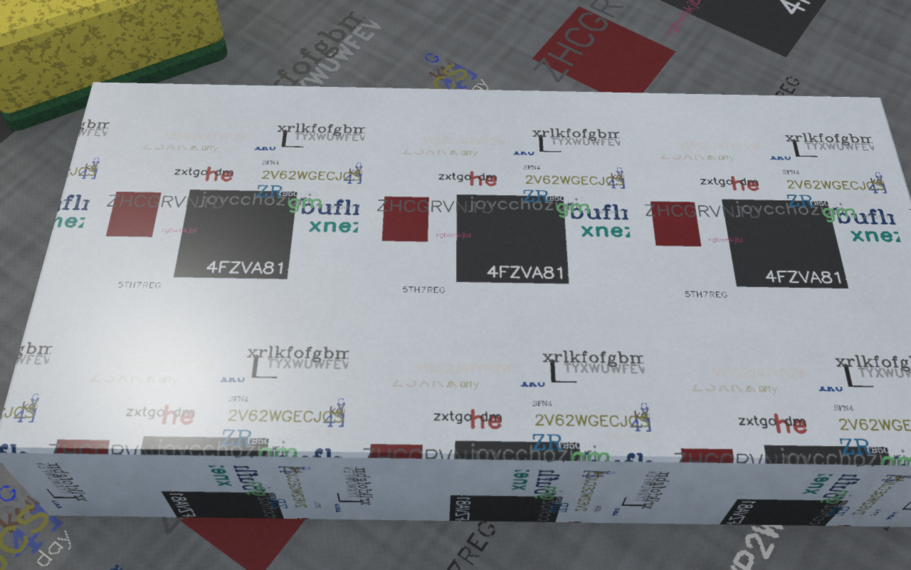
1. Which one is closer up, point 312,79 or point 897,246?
point 897,246
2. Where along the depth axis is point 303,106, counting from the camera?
around 0.233m
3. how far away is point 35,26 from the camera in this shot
around 0.251m
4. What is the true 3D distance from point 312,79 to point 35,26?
around 0.073m
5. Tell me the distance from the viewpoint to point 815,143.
around 0.230m
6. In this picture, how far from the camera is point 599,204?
around 0.219m
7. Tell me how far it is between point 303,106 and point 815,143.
around 0.118m
